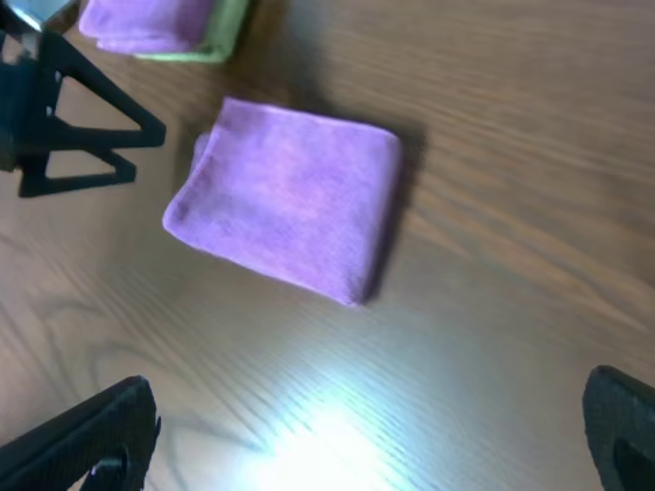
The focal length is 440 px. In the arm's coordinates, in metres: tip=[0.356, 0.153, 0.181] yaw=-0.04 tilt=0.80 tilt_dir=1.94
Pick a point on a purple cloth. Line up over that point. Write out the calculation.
Purple cloth: at (279, 205)
Spot straight below the gripper: (480, 387)
Gap right in the image ≈ -0.120 m
Gap up in the image ≈ 0.116 m
Image right, in the arm's axes = (cos(yaw), sin(yaw)) = (cos(-0.04), sin(-0.04)) = (0.999, -0.040)
Image up, in the arm's axes = (-sin(yaw), cos(yaw)) = (0.040, 0.999)
Move = gap right × image right + gap up × image up = -0.120 × (0.999, -0.040) + 0.116 × (0.040, 0.999) = (-0.115, 0.121) m
New position = tip + move = (0.356, 0.153) + (-0.115, 0.121) = (0.241, 0.274) m
Length of the move = √((-0.115)² + 0.121²) = 0.167 m
Lined up before the move (within 0.02 m)? 0.167 ≥ 0.02, so no
